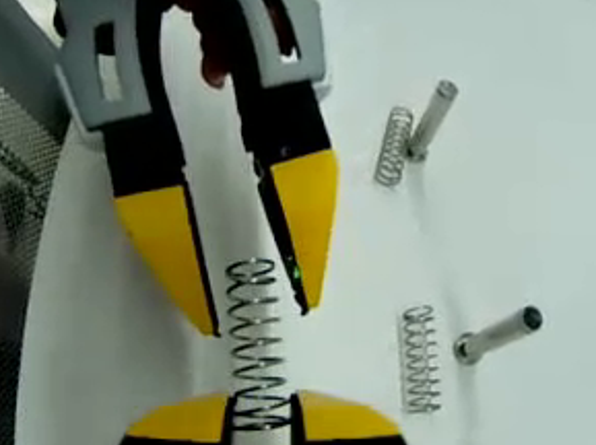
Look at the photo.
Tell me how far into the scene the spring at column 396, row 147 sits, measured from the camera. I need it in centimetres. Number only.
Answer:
24.9
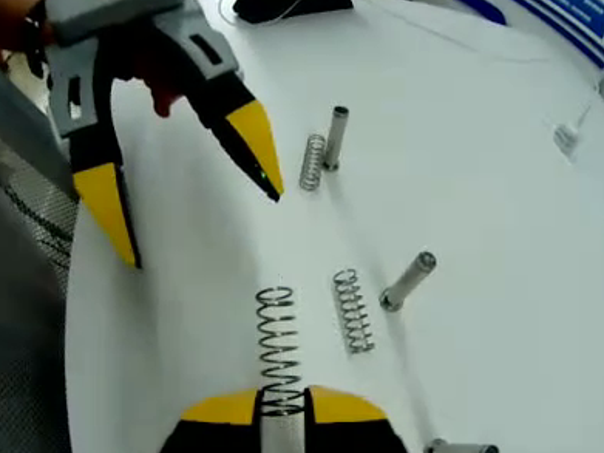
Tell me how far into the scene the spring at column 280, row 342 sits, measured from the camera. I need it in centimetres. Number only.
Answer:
18.5
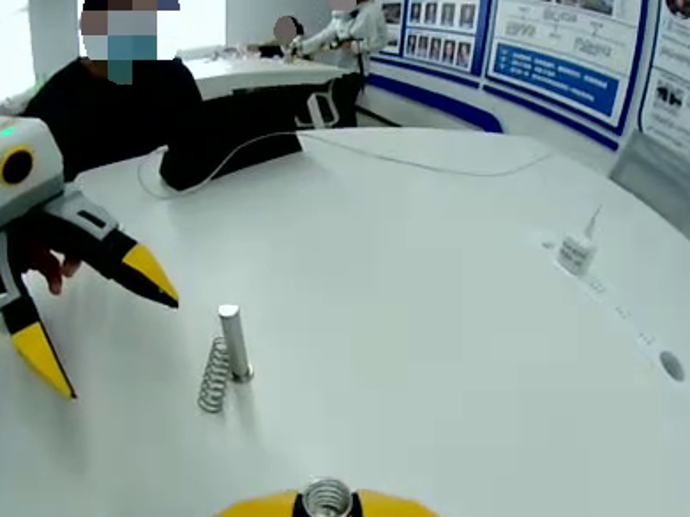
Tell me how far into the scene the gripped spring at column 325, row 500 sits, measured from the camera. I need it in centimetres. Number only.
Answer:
10.9
